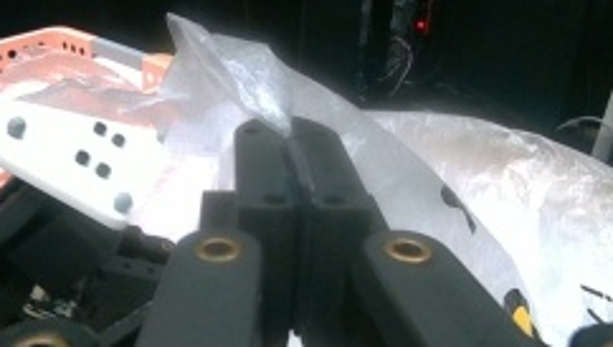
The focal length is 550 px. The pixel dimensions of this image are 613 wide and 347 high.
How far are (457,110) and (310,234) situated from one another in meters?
1.917

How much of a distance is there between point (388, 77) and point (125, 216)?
191.2 centimetres

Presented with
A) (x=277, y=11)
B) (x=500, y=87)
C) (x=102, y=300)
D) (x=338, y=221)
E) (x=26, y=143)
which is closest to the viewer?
(x=338, y=221)

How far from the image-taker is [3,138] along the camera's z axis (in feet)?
0.446

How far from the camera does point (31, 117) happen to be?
0.479 feet

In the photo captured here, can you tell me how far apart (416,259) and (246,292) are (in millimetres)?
23

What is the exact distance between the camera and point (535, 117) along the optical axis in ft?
5.964

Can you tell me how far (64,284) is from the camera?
0.168 meters

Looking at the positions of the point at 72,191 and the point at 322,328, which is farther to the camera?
the point at 72,191

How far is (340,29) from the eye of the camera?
162.7 centimetres

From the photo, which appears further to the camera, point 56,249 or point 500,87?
point 500,87

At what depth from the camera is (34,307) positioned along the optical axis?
0.166m

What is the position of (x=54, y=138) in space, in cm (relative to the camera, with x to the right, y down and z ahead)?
(-7.1, -1.0, 14.8)

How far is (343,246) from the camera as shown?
81 mm

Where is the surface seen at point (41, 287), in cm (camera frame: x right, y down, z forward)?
(-8.3, 3.6, 16.5)

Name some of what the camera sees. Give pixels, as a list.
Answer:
- plastic bag [234, 82]

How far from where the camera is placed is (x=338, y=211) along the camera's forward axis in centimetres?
8.0
